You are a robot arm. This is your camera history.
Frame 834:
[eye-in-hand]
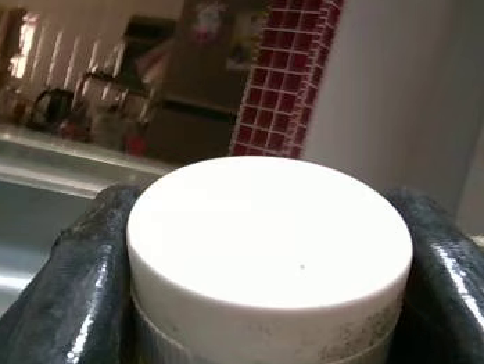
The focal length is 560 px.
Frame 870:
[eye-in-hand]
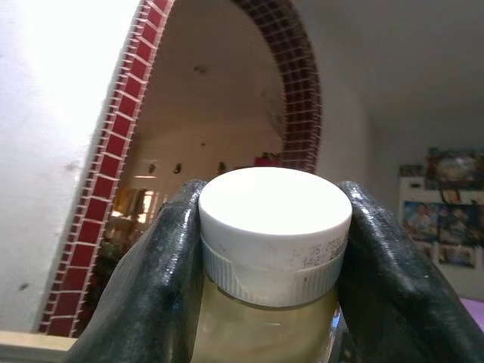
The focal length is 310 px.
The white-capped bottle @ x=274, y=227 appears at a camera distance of 2.5 inches.
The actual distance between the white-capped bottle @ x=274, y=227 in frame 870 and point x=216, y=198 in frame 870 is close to 0.7 inches.
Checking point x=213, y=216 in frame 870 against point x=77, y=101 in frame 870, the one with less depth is point x=213, y=216 in frame 870.
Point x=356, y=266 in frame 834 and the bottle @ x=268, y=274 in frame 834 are 0.4 inches apart.
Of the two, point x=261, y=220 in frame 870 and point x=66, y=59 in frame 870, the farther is point x=66, y=59 in frame 870.
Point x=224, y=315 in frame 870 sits 2.9 inches from the camera.
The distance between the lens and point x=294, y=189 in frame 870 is 3.1 inches.
